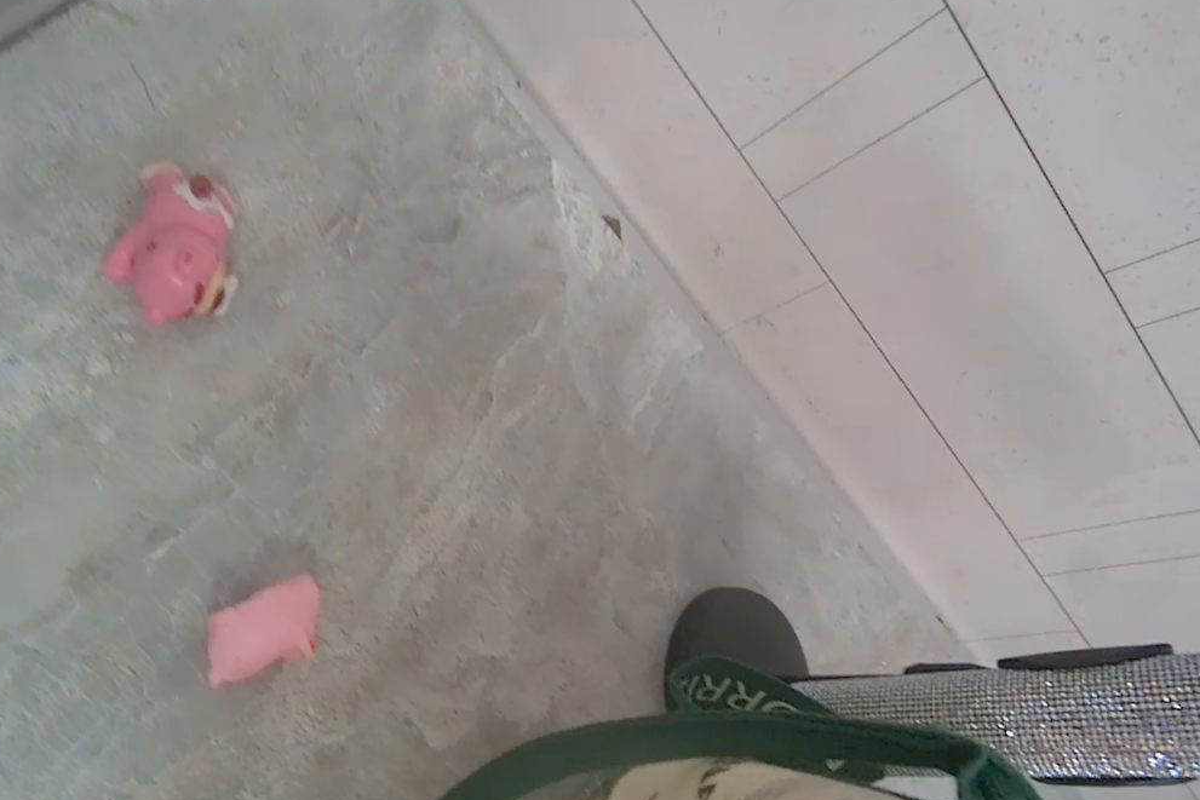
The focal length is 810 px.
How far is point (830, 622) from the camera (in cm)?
53.6
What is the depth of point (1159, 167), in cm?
40.5
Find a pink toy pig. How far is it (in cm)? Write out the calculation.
Position in the image: (167, 254)
Opposite edges: (149, 323), (210, 180)
Span in pixels = sqrt((210 - 149)^2 + (323 - 180)^2) = 155 px
Real span ≈ 5.7 cm
Distance from the camera = focal length * real span / span in pixels = 810 * 5.7 / 155 = 29.8 cm
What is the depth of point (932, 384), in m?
0.542
